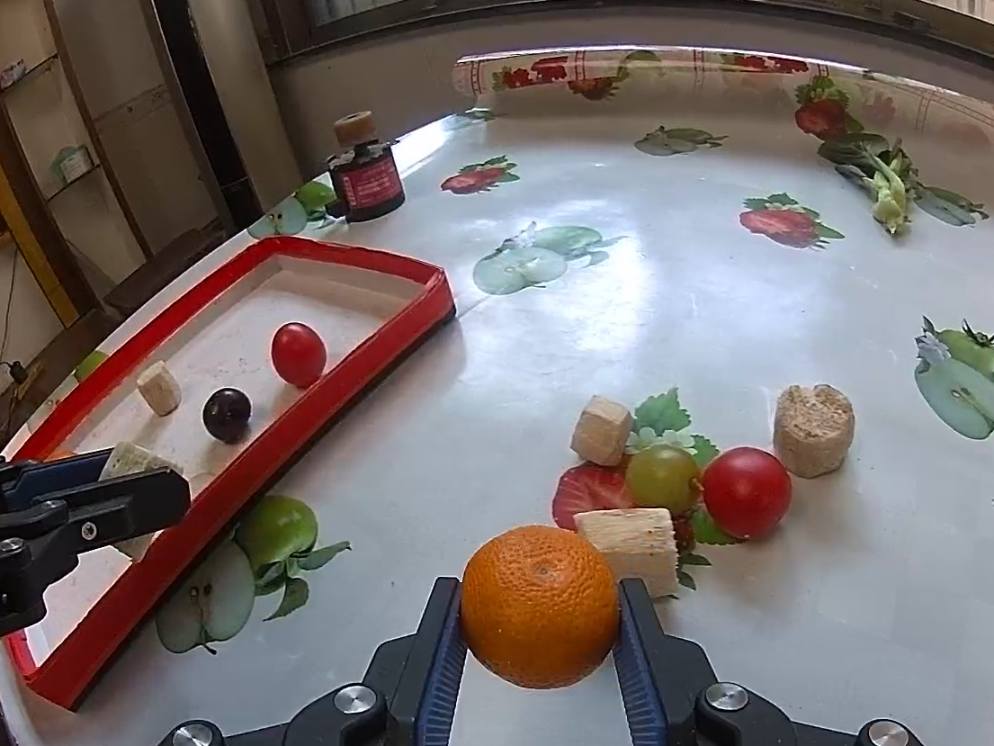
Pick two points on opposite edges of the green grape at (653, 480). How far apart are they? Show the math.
Actual size ~ 2.6 cm
Edges: (625, 480), (697, 480)
Size in the image = 697 - 625 = 72 px
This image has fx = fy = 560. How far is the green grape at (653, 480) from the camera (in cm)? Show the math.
Distance from the camera = focal length * actual size / size in the image = 560 * 2.6 / 72 = 20.2 cm
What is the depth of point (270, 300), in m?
0.359
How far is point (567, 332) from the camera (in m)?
0.281
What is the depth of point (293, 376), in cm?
26.9
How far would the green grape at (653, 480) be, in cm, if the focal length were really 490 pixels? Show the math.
Distance from the camera = focal length * actual size / size in the image = 490 * 2.6 / 72 = 17.7 cm
